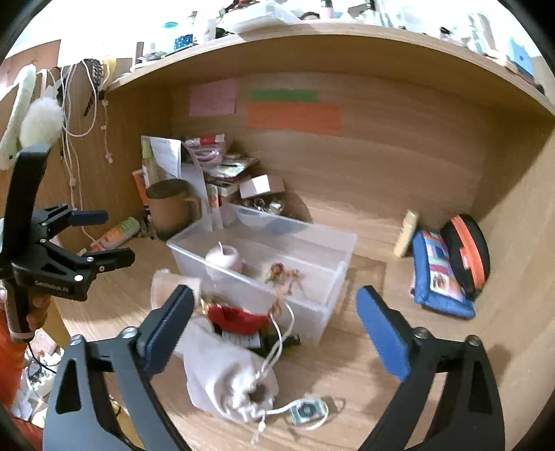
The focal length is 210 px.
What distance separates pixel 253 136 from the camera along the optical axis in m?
0.451

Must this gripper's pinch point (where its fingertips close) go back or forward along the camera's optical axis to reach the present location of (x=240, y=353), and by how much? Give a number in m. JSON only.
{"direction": "forward", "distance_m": 0.038}

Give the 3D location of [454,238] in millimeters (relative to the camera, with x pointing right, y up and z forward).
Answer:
(303, -12, 267)

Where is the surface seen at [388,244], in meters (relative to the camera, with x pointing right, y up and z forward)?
(0.255, -0.030, 0.432)

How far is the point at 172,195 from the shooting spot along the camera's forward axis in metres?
0.384

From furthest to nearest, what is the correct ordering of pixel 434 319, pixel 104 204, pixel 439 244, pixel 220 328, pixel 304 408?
pixel 104 204 → pixel 439 244 → pixel 434 319 → pixel 220 328 → pixel 304 408

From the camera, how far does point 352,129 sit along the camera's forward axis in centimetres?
35.8

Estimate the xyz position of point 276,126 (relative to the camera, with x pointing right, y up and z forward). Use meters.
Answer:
(0.004, 0.221, 0.419)

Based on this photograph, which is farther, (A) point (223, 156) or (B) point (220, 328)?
(A) point (223, 156)

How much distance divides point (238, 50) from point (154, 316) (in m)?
0.297

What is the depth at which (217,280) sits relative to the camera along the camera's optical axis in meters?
0.284

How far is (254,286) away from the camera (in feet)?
0.798

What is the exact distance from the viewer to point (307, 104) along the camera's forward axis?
36.9cm

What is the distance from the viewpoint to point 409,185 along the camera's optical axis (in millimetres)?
358

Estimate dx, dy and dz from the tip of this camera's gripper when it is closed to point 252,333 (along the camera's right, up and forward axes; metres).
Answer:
(-0.026, -0.076, 0.087)

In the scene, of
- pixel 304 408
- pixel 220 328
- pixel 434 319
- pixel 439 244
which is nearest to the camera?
pixel 304 408

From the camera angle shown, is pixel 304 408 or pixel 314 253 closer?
pixel 304 408

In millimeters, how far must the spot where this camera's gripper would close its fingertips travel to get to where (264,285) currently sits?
115

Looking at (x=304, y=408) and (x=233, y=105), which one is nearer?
(x=304, y=408)

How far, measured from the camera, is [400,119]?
307 millimetres

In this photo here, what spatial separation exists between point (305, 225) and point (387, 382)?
10.82 inches

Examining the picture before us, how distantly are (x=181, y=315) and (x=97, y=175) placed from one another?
1.585 ft

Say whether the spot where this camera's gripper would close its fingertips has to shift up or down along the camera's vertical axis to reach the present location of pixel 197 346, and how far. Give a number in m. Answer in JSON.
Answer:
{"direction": "down", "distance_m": 0.073}

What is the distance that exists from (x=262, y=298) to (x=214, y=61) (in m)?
0.355

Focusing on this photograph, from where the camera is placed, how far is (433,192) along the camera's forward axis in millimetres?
337

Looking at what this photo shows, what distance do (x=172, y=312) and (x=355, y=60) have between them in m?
0.338

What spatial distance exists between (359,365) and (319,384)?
5.7cm
